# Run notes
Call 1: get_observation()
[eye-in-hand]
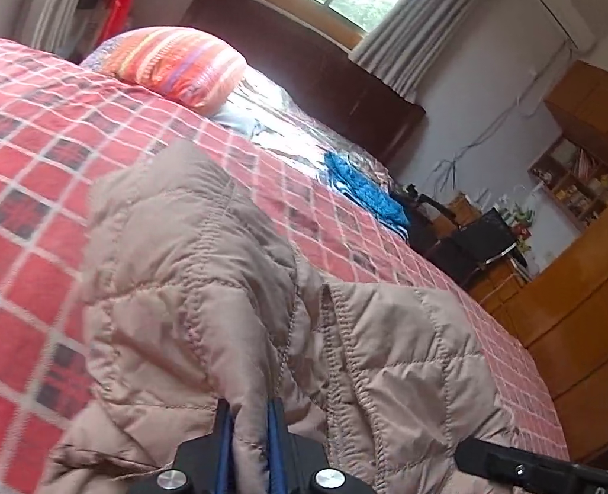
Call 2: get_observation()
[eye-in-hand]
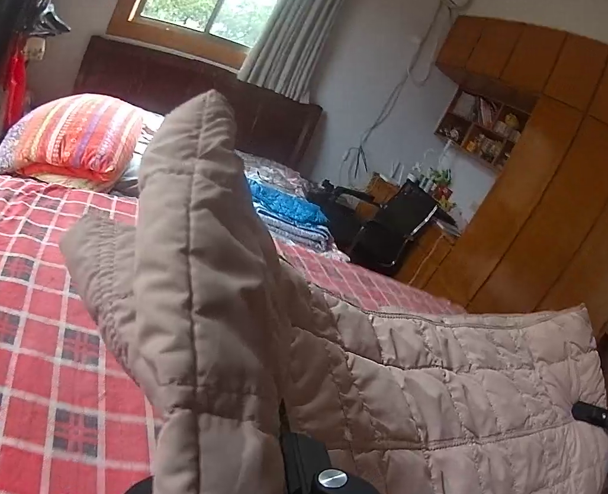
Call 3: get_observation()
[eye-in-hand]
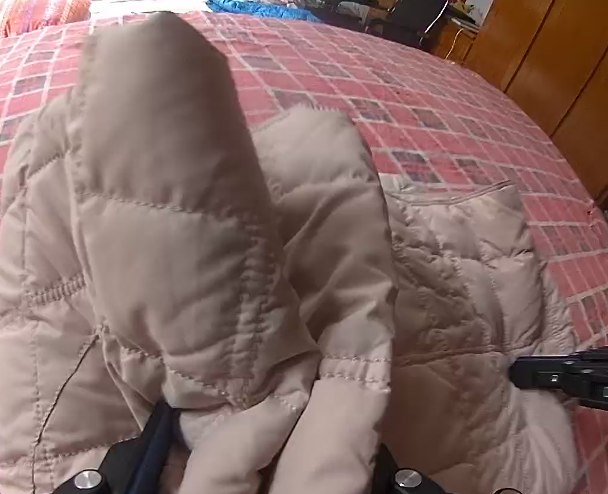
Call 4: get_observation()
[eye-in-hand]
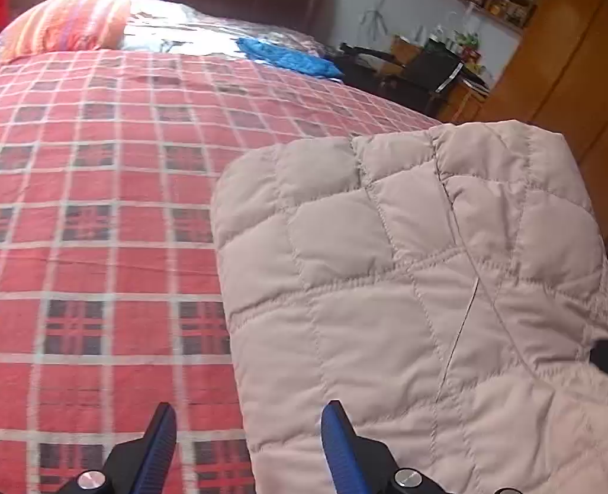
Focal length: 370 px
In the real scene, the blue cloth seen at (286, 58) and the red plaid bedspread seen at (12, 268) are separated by 163.2 cm, point to point.
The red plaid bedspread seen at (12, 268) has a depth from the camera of 21.9 cm.
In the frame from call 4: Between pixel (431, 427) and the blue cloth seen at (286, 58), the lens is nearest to pixel (431, 427).
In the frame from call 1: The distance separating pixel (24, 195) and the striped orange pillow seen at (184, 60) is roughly 109.0 cm.
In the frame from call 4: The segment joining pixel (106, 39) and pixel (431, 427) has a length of 146.4 cm.
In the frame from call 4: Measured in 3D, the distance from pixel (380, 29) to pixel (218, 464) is 319.1 cm.
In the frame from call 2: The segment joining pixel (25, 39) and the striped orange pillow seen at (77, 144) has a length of 122.2 cm.
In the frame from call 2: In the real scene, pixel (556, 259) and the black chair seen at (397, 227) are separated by 115.6 cm, point to point.
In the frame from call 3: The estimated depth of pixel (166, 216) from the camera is 8.1 cm.
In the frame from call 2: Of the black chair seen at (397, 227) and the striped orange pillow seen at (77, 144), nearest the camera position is the striped orange pillow.
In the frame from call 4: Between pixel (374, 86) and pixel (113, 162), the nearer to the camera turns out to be pixel (113, 162).
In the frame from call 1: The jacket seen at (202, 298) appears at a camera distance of 12.3 cm.
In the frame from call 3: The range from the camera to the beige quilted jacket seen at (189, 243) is 8.1 cm.
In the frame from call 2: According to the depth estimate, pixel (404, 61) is 277.4 cm from the camera.
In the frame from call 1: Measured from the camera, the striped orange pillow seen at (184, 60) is 111.7 cm away.
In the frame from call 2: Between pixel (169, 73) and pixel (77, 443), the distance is 260.5 cm.
